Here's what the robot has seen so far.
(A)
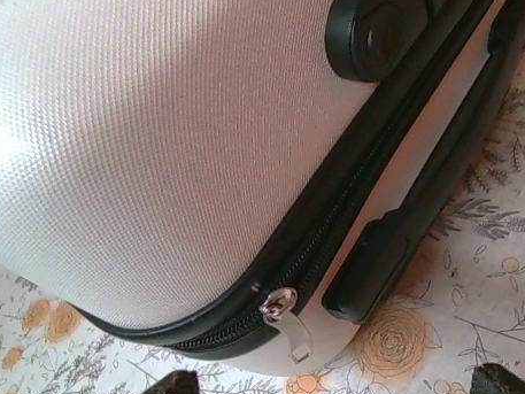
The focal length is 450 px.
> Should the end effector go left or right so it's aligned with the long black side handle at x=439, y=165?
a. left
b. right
b
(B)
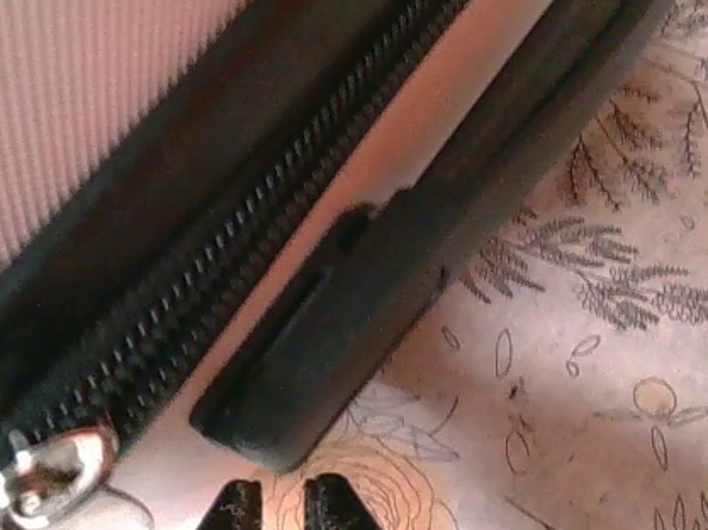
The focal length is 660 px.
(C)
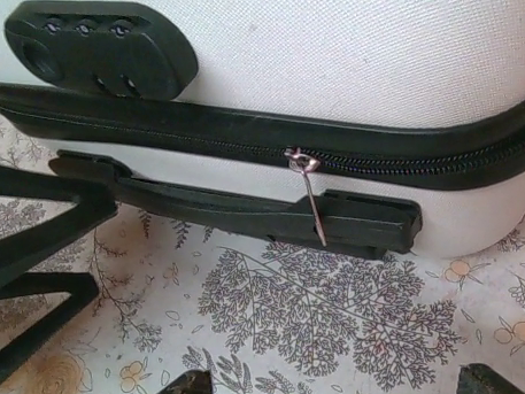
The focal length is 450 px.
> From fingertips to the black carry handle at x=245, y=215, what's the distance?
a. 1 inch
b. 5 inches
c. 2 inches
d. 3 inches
b
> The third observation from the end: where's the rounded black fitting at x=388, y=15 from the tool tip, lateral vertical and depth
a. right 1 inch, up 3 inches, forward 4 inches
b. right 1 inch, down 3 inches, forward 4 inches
a
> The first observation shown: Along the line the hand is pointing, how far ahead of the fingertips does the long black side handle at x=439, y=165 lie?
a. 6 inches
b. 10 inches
a
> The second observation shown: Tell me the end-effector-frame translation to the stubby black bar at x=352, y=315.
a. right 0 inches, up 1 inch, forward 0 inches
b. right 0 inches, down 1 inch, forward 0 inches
a
